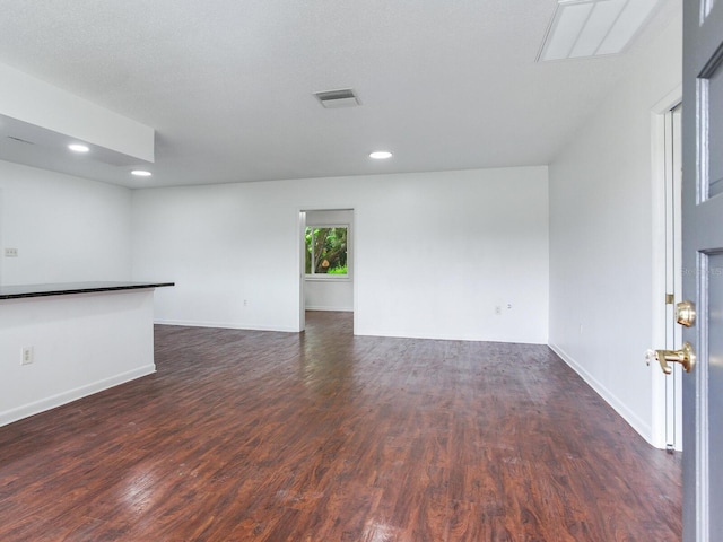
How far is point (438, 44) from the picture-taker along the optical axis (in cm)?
216

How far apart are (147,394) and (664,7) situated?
413 centimetres

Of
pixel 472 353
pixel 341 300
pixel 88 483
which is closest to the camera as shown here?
pixel 88 483

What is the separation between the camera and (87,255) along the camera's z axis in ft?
19.6

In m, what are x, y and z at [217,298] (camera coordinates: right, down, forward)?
(-2.33, 0.45, 6.34)

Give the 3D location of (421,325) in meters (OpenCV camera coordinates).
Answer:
(0.84, 0.76, 5.47)

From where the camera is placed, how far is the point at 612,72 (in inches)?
99.6

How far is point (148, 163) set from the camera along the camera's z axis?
3.62 metres

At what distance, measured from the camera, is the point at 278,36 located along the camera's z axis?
6.84 ft

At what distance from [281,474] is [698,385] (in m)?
1.80

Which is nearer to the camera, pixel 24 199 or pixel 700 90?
pixel 700 90

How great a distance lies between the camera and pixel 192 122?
3.39 m

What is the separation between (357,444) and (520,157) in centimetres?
377

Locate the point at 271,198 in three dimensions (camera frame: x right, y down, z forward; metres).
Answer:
(-1.38, -1.12, 6.03)

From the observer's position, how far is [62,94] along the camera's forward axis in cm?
278

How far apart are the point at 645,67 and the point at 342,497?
2.88 metres

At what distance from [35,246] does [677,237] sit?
683 cm

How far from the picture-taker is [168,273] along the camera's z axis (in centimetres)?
657

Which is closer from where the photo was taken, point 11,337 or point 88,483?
point 88,483

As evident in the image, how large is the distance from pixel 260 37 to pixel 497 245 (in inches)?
156

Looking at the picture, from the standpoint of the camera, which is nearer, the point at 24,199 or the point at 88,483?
the point at 88,483

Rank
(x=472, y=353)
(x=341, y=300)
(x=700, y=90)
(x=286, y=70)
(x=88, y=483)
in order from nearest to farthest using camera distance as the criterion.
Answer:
(x=700, y=90) → (x=88, y=483) → (x=286, y=70) → (x=472, y=353) → (x=341, y=300)

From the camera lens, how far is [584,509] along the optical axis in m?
1.68
